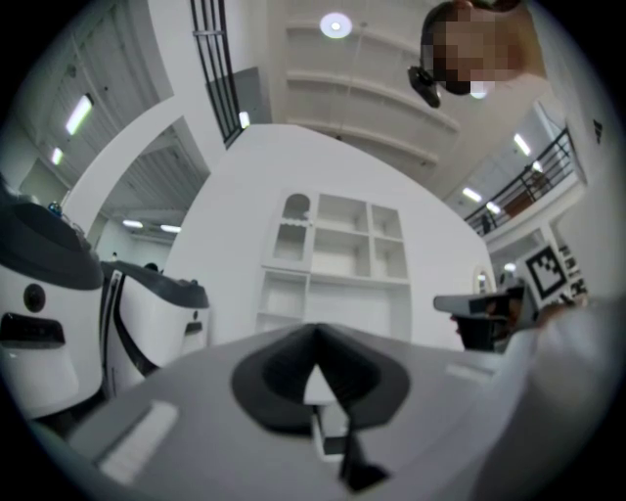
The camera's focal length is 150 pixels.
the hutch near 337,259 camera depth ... 114.3 cm
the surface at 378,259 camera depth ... 118.0 cm
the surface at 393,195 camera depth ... 148.7 cm
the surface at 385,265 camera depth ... 116.7 cm
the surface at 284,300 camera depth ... 99.7 cm
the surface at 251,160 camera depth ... 151.6 cm
